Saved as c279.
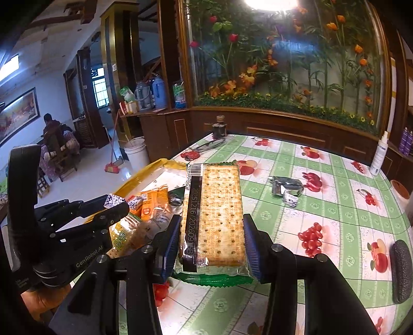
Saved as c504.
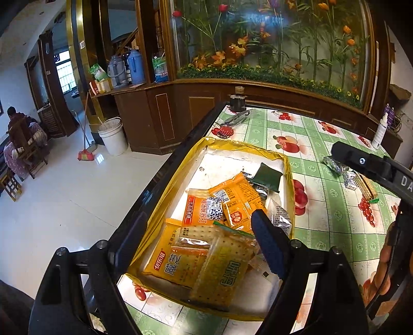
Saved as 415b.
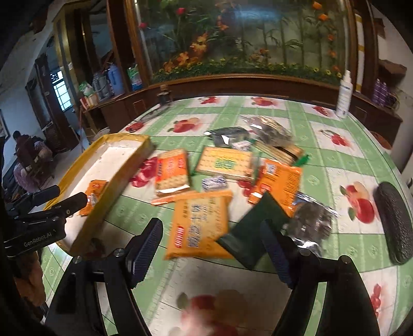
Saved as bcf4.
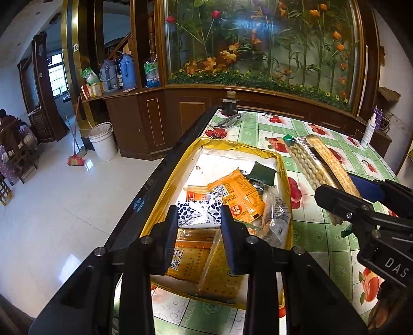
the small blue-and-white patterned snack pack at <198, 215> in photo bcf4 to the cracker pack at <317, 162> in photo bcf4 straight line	106 millimetres.
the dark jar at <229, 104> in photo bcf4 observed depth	548 millimetres.
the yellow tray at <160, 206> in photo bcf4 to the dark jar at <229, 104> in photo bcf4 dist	475 millimetres.
